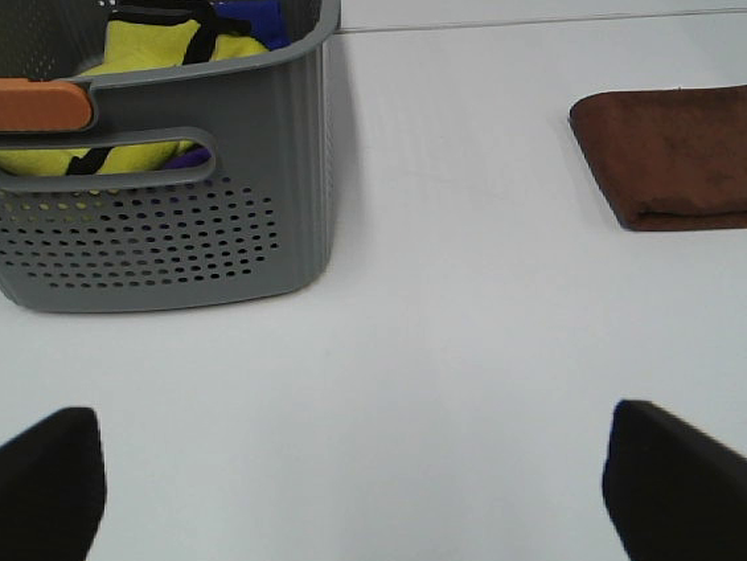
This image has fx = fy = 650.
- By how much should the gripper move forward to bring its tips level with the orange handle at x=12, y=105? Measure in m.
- About 0.197 m along the axis.
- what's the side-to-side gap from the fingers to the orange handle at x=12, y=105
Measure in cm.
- Looks like 14.6 cm to the left.
